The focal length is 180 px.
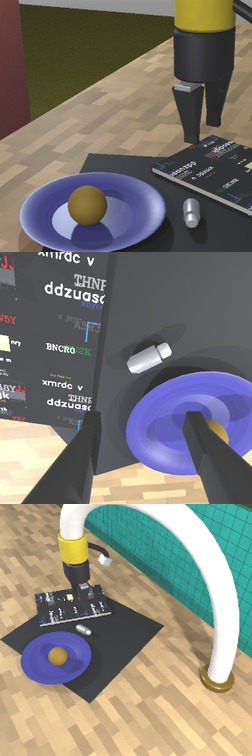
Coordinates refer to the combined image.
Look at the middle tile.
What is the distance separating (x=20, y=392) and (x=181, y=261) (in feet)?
0.78

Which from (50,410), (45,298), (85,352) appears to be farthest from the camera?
(50,410)

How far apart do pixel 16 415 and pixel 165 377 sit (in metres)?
0.21

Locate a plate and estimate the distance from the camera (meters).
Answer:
[194, 394], 0.247 meters

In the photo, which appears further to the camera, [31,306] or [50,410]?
[50,410]

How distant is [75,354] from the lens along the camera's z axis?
0.21 metres

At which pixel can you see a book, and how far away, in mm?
[29,332], 200 mm

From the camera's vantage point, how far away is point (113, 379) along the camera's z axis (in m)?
0.24

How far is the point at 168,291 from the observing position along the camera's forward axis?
19.0 cm

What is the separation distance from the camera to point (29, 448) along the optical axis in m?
0.30

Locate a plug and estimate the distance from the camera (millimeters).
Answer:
(148, 357), 203 millimeters

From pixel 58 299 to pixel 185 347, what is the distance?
149 mm

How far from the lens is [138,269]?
18.0 cm

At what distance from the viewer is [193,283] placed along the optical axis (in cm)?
18.7

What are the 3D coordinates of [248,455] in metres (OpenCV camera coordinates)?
(0.207, 0.131, 0.313)

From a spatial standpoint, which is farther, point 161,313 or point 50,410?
point 50,410

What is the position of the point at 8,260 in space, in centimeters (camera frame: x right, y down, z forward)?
(-10.8, -10.8, 16.7)

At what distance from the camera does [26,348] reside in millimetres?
208

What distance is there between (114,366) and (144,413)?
3.07 inches

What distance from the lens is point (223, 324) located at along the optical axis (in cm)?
20.7
